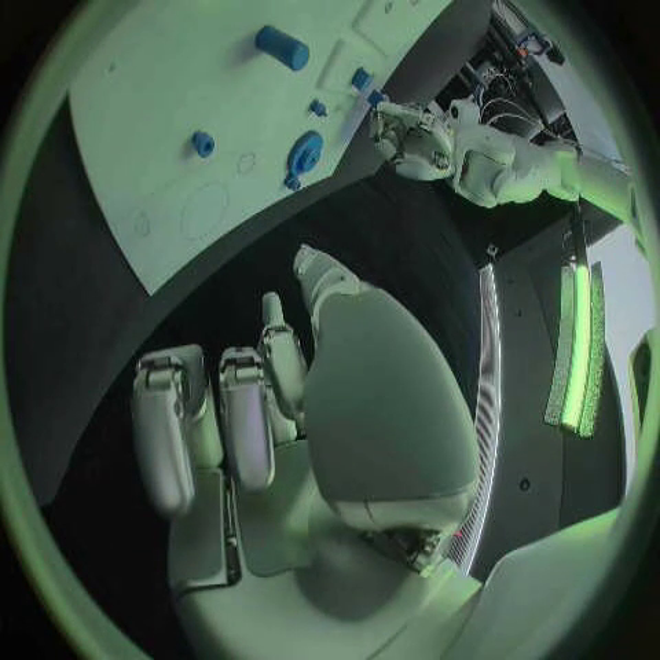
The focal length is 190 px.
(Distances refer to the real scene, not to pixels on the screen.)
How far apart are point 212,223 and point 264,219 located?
0.427 ft

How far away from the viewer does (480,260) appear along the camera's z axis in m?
2.079

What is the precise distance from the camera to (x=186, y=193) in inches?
4.82

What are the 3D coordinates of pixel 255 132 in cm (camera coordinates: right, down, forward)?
(-6.8, -15.6, 13.5)

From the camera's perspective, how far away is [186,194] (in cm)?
12.3

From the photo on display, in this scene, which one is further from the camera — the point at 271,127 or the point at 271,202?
the point at 271,202

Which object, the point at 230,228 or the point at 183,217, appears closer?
the point at 183,217

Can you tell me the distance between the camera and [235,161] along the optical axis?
14.6cm

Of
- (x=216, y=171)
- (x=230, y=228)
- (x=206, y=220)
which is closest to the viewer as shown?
(x=216, y=171)

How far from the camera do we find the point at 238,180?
171 millimetres

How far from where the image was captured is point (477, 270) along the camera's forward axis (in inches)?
82.93

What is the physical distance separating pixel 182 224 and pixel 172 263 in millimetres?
45

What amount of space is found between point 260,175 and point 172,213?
116 mm

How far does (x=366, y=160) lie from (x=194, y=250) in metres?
0.511

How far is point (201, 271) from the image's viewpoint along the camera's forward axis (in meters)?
0.243

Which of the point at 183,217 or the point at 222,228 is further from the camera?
the point at 222,228

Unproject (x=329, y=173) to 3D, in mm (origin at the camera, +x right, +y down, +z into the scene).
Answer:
(10, -272, 349)

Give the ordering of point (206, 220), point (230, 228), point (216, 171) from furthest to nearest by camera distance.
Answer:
point (230, 228), point (206, 220), point (216, 171)

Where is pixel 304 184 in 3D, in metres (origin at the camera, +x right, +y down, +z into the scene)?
(-0.038, -0.219, 0.307)

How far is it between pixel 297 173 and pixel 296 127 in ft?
0.213

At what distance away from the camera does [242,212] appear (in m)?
0.222

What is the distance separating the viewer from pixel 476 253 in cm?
206.9

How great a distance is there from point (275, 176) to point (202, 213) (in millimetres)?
112
